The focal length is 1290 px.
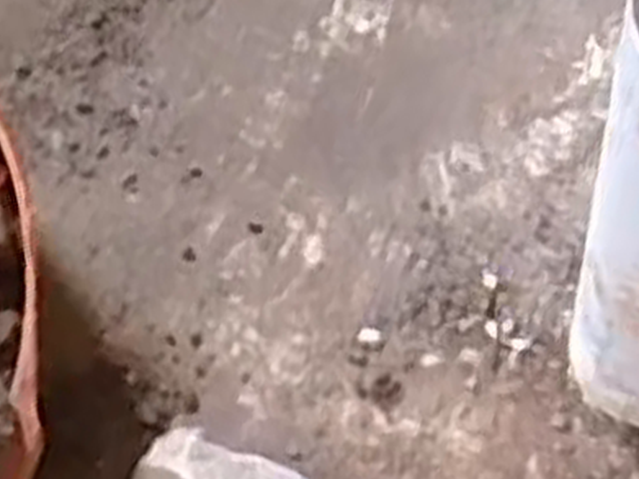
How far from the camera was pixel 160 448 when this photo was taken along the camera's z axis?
0.68 m

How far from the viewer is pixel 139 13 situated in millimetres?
853

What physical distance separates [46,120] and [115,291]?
0.456 ft

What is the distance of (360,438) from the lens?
69.0cm

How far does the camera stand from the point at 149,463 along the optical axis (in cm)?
67.8

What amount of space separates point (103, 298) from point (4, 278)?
0.09 metres

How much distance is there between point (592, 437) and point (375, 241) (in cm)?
16.8

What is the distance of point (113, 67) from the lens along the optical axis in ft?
2.74

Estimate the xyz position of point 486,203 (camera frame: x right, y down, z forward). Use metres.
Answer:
(0.096, -0.021, 0.738)

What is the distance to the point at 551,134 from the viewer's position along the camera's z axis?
758 millimetres

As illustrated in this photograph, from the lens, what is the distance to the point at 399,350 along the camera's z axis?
704 millimetres

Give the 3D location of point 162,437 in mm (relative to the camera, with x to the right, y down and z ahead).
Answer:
(-80, 101, 684)

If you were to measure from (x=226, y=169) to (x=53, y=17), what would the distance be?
171 mm

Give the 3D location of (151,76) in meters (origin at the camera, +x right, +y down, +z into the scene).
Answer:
(-0.106, -0.105, 0.829)

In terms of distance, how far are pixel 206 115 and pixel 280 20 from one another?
0.269 ft

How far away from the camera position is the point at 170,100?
0.82 metres

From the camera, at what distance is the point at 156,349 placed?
0.73 meters
